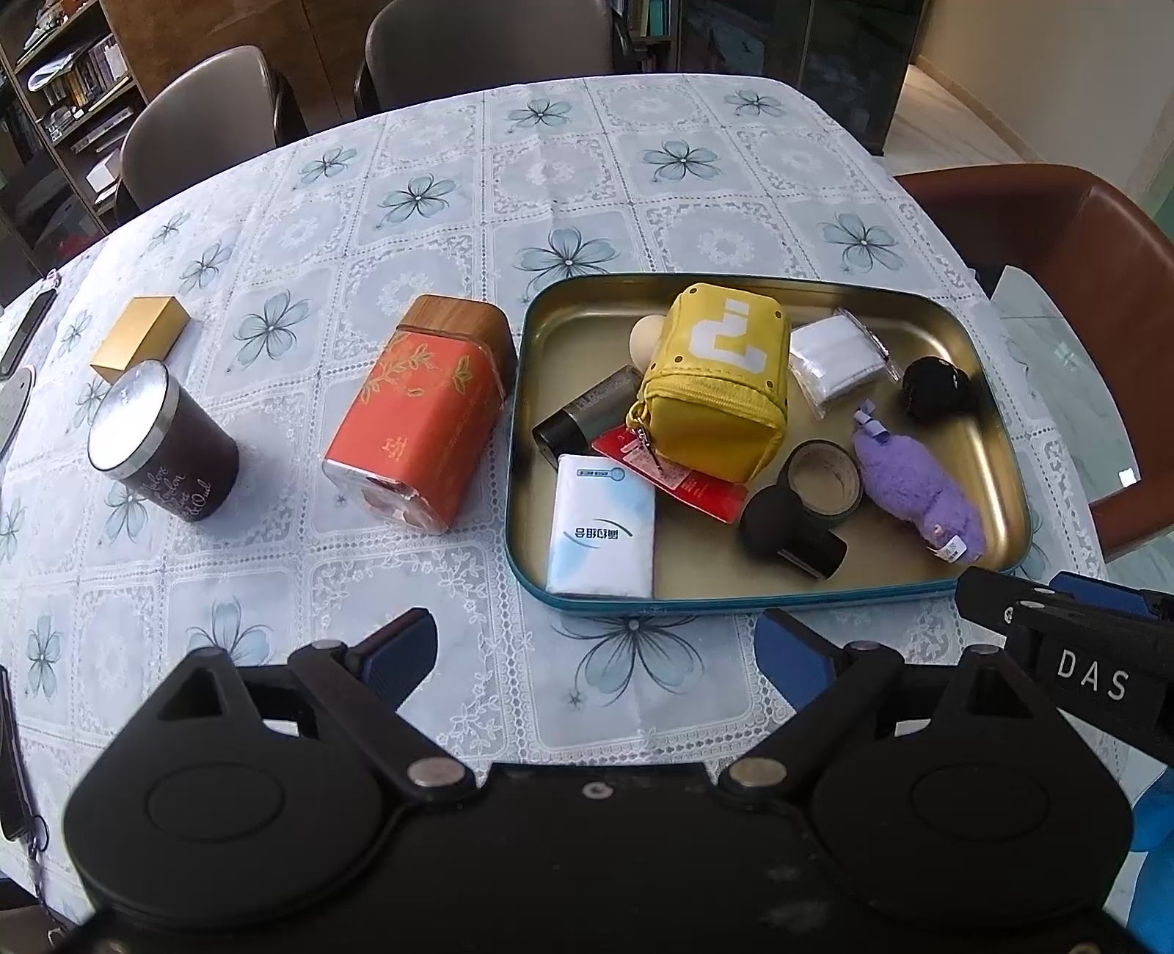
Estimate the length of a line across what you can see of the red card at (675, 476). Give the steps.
Real span ≈ 8.3 cm
Edges: (599, 437), (742, 510)
Span in the image = √((742 − 599)² + (510 − 437)²) = 161 px
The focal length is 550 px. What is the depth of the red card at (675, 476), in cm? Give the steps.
Distance = focal length × real span / span in the image = 550 × 8.3 / 161 = 28.4 cm
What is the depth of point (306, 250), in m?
0.431
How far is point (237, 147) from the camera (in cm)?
82.8
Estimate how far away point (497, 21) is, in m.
0.809
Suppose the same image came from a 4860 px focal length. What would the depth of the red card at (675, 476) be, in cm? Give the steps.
Distance = focal length × real span / span in the image = 4860 × 8.3 / 161 = 250.5 cm
